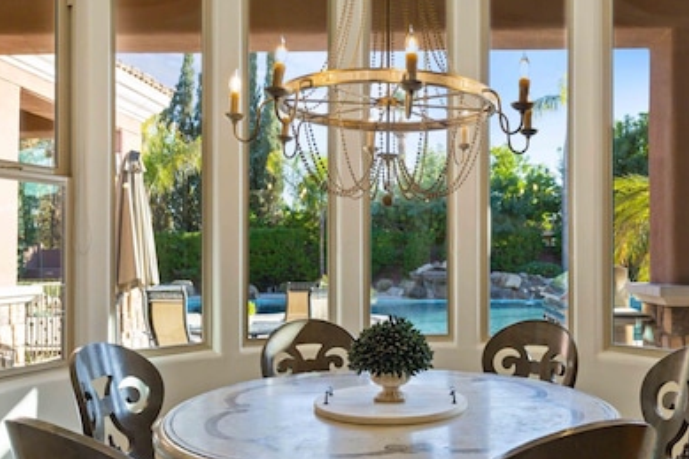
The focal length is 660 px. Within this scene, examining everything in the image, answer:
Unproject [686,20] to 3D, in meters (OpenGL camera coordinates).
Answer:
(1.71, 1.04, -3.16)

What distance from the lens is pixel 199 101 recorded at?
371 centimetres

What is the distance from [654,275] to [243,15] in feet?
8.73

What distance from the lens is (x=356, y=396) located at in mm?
2249

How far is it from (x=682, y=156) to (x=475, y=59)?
1303mm

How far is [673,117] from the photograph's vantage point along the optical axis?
3214 millimetres

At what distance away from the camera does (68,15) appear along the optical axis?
3.24m

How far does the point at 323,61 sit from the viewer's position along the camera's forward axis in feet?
13.0

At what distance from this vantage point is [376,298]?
3924 mm

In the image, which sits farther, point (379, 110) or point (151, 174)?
point (151, 174)

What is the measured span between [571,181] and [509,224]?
1.44 ft

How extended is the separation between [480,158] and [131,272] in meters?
2.01

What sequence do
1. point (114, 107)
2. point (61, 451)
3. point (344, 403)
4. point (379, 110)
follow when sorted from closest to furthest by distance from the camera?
point (61, 451), point (344, 403), point (379, 110), point (114, 107)

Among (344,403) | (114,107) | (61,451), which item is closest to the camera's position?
(61,451)

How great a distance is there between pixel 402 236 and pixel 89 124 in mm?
1781

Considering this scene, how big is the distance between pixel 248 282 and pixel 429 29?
1837 mm

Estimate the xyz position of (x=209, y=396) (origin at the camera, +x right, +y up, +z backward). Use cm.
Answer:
(-47, -59, -236)

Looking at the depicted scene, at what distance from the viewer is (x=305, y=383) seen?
8.46ft

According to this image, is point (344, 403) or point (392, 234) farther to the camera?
point (392, 234)

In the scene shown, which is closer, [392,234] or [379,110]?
[379,110]

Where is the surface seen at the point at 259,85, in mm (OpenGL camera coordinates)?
(-478, 822, -3857)

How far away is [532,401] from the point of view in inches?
85.6

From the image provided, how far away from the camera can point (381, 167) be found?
3.06 meters
